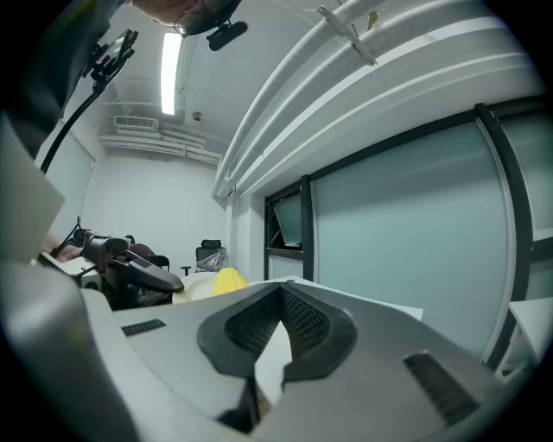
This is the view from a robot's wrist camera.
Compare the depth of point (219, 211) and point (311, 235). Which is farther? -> point (219, 211)
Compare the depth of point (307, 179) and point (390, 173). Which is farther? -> point (307, 179)
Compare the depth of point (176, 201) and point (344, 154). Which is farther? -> point (176, 201)
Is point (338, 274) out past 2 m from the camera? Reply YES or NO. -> NO
